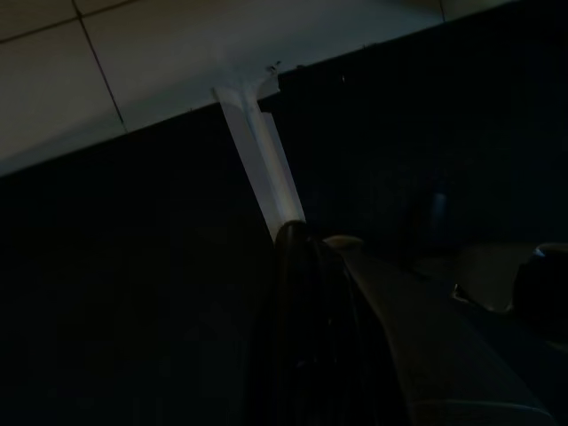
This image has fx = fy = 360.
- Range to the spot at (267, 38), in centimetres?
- ~62.6cm
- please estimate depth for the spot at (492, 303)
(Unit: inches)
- ~16.0in
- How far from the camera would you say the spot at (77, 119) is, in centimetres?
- ~61.8cm
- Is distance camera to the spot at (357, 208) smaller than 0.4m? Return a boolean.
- false
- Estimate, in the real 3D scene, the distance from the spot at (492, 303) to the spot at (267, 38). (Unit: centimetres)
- ~53.5cm
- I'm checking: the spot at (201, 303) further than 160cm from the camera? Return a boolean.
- false
